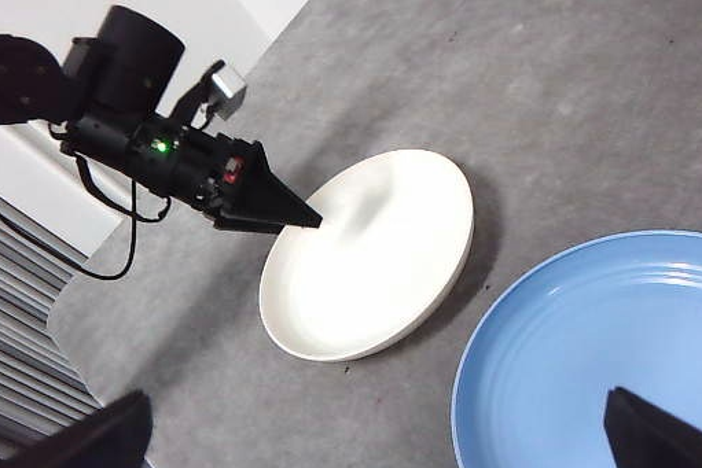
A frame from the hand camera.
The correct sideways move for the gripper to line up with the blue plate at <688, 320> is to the right.
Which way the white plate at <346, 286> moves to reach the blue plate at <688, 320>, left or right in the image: right.
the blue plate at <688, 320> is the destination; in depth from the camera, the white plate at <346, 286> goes closer
